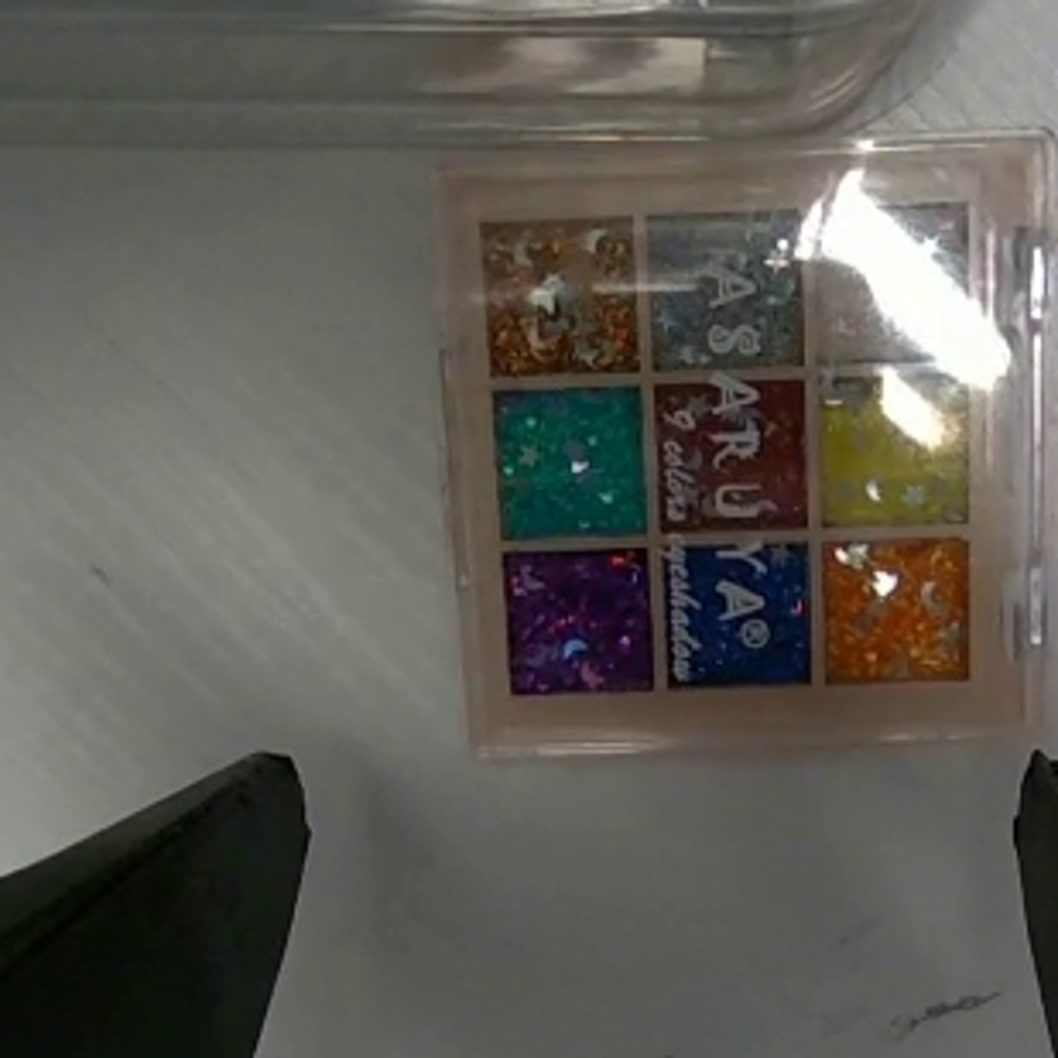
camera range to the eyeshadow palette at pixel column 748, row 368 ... 15.7 cm
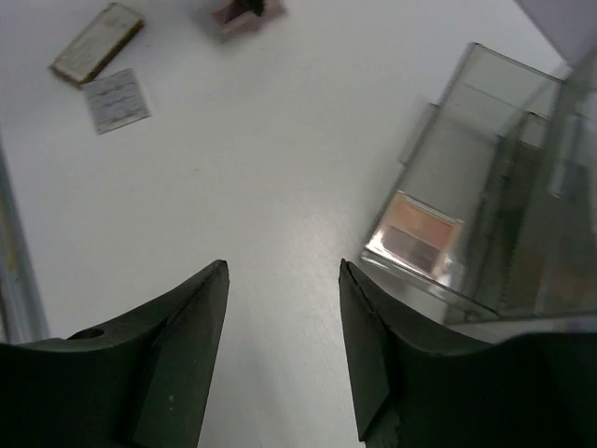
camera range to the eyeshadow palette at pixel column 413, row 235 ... 34.0 cm
